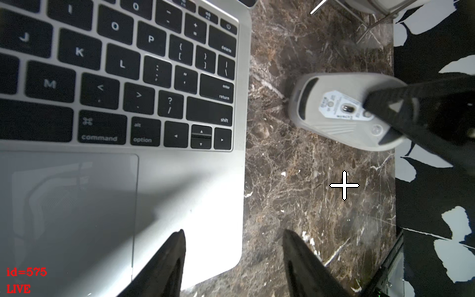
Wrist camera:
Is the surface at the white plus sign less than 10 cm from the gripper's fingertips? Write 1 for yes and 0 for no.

0

